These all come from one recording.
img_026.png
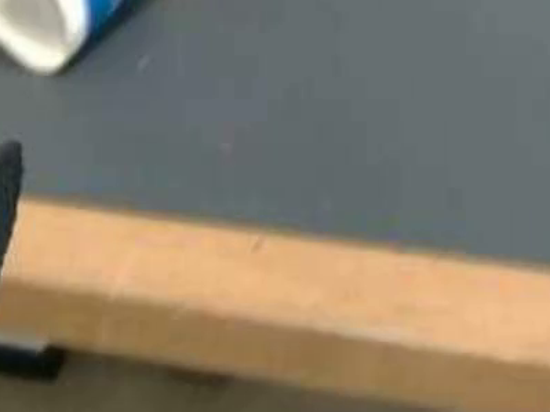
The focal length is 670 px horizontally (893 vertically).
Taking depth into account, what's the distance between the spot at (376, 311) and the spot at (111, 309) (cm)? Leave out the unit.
8.2

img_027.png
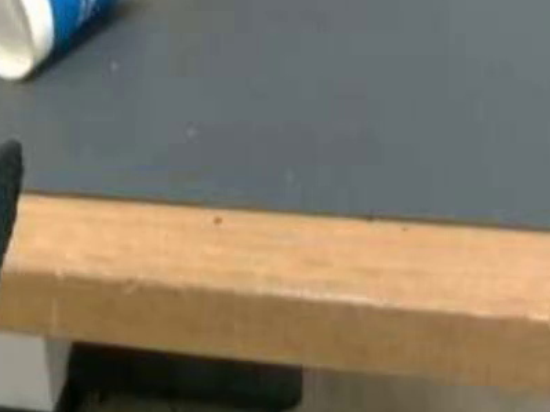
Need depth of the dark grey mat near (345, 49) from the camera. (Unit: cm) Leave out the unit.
32.5

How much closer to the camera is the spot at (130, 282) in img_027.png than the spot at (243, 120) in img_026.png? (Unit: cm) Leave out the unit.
9.5

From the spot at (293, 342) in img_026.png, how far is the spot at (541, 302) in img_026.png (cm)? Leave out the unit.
8.0

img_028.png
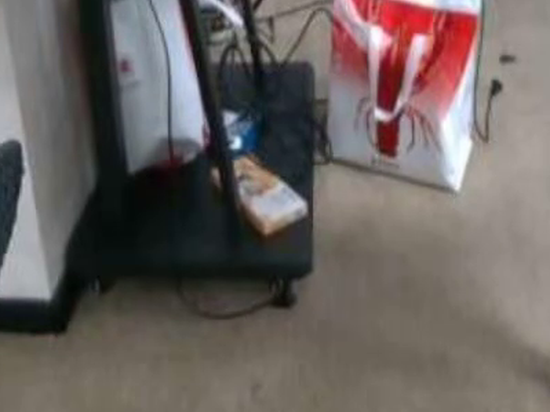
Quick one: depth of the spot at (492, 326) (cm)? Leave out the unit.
106.3

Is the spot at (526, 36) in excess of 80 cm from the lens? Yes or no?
yes

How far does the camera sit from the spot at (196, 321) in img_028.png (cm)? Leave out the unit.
107.7

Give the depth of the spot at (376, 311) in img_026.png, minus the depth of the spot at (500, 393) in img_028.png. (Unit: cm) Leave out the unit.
-75.7

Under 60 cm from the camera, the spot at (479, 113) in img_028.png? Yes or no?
no

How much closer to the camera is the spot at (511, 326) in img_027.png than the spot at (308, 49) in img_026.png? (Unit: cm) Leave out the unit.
15.7

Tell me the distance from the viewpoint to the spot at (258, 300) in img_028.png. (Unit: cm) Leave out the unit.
110.9

